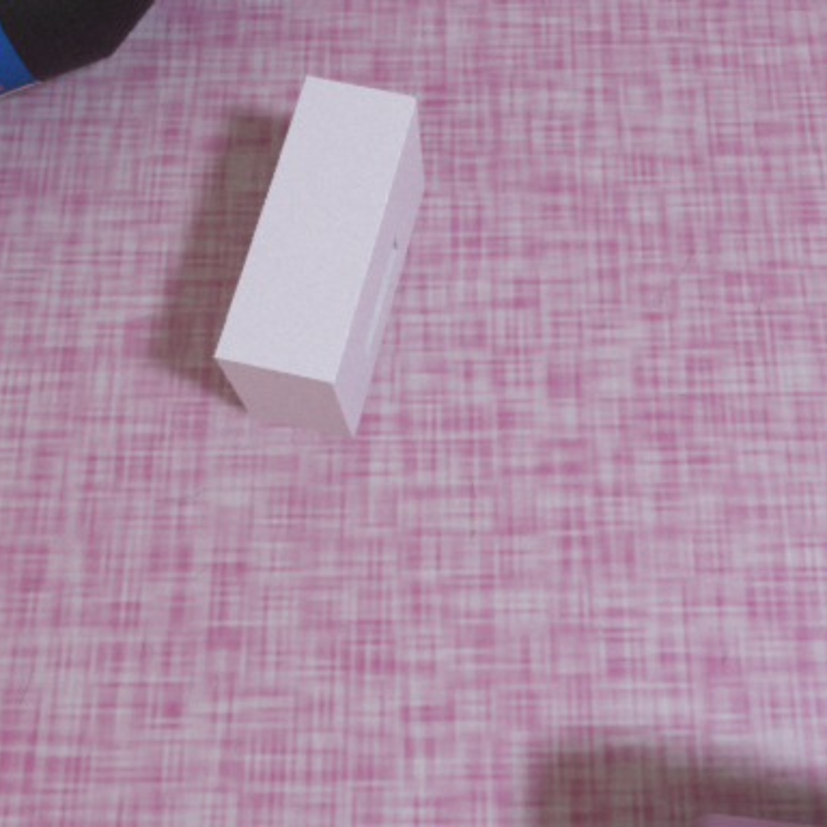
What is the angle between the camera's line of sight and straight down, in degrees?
19

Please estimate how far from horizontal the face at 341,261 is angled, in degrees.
0

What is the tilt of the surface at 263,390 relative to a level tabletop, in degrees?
90

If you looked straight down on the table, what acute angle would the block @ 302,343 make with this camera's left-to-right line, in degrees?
76

